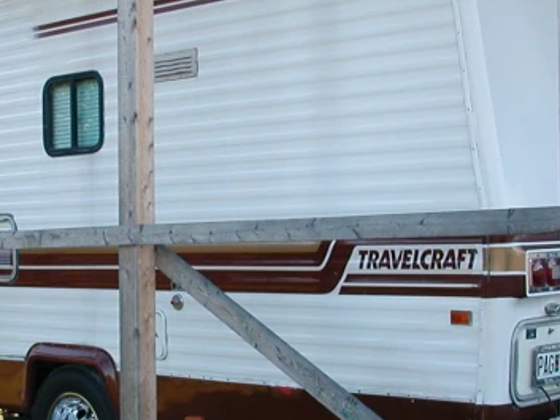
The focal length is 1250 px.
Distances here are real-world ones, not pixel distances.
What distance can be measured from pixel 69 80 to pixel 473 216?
3205mm

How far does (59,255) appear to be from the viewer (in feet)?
22.1

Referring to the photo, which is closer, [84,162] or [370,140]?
[370,140]

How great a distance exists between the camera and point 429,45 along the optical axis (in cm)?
527

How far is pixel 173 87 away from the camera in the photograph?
6.18 metres

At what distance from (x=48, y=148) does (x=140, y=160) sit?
5.56 ft

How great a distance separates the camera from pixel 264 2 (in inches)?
230

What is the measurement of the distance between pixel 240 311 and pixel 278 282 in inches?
31.3

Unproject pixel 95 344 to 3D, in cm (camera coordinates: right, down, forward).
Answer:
(-98, 71, 656)

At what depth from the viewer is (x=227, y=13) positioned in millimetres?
5981

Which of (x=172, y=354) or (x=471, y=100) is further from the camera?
(x=172, y=354)

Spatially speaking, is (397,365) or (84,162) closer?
(397,365)

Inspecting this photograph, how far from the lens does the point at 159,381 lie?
623 cm

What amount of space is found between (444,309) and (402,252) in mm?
316

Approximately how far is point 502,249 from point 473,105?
1.95 ft

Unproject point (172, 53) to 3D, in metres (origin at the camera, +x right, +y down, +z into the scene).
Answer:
(-0.53, -0.77, 6.19)

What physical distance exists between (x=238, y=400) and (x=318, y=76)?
156 centimetres

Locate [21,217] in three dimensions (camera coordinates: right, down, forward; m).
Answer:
(-1.45, 0.04, 6.96)

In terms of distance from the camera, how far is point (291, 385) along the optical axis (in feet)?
18.6

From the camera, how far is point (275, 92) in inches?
228

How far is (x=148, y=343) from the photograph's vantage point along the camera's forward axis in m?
5.30
